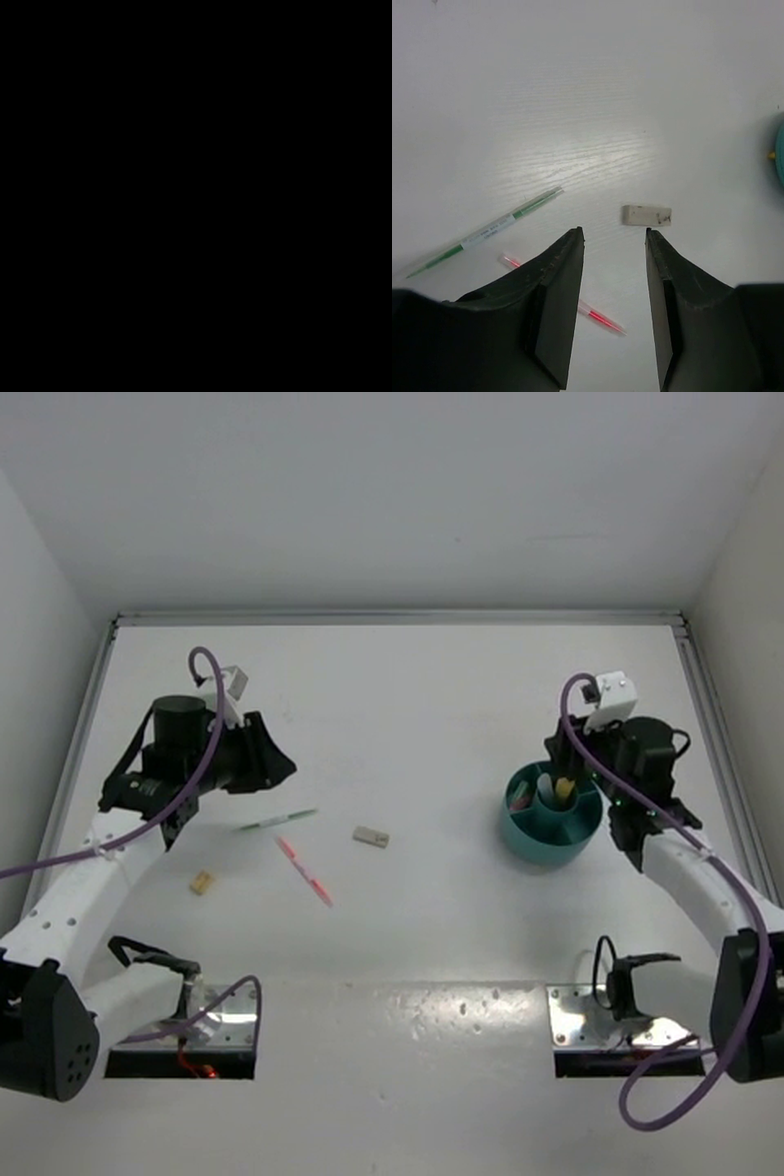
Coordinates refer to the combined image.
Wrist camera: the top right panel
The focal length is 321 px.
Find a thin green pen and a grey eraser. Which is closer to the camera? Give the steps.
Thin green pen: at (486, 233), depth ≈ 27.7 cm
Grey eraser: at (647, 214), depth ≈ 34.7 cm
Depths: 27.7 < 34.7
Closer: thin green pen
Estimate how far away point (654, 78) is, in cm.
36.4
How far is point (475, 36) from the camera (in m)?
0.278
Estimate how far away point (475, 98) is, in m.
0.278
